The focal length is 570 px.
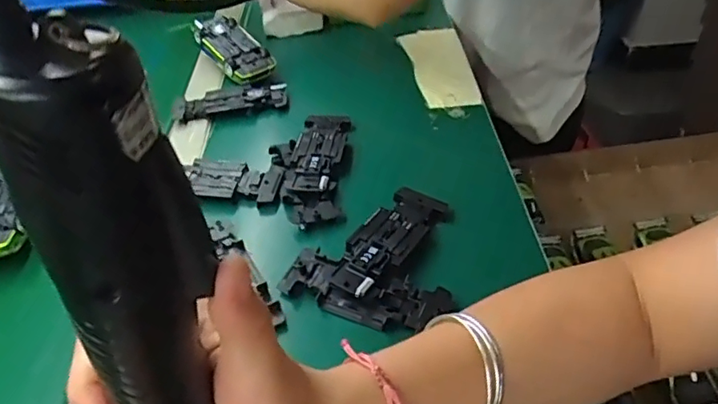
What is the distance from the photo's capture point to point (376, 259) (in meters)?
0.432

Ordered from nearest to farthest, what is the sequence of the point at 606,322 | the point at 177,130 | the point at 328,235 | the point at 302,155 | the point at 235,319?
the point at 235,319, the point at 606,322, the point at 328,235, the point at 302,155, the point at 177,130

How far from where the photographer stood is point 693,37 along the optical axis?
170.0 cm

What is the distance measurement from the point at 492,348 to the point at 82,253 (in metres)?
0.210

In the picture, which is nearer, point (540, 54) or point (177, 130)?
point (177, 130)

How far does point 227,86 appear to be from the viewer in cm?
66.4

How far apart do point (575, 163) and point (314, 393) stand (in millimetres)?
735

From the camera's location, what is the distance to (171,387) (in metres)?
0.200

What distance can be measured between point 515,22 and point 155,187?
0.756 meters

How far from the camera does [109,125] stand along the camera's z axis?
13.2 cm

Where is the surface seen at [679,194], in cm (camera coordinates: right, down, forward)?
(47.2, -1.1, 83.7)

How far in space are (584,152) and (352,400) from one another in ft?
2.371

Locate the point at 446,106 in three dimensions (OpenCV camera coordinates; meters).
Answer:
(0.096, -0.105, 0.624)

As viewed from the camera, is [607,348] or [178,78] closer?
[607,348]

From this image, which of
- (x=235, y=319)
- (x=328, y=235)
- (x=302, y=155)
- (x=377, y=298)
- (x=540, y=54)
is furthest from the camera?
(x=540, y=54)

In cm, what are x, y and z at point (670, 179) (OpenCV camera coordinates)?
(46.5, -3.3, 85.0)

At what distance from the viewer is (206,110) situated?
2.043 ft

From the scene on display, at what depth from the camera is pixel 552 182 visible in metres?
0.847

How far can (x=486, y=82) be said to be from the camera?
2.741 feet

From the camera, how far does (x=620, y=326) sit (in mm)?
314

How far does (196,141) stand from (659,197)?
664 millimetres

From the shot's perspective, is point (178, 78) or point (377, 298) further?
point (178, 78)

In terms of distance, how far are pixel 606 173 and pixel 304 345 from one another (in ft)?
1.996
